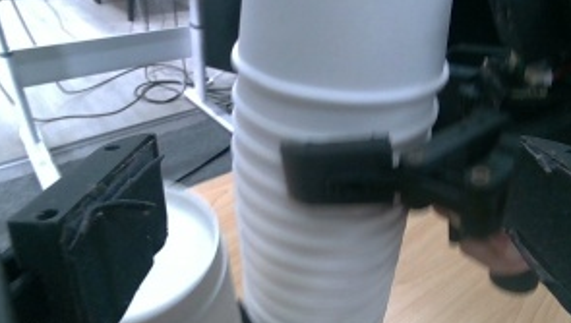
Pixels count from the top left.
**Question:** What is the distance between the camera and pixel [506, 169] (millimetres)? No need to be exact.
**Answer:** It's about 145 mm away.

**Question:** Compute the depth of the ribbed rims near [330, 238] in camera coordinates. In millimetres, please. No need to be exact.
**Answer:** 180 mm, roughly.

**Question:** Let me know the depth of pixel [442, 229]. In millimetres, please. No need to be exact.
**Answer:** Pixel [442, 229] sits about 499 mm away.

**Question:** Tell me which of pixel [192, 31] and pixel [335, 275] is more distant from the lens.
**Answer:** Pixel [192, 31] is the more distant one.

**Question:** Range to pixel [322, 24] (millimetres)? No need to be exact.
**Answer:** About 142 mm from the camera.

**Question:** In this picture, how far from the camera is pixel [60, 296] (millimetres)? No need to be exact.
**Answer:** 70 mm from the camera.

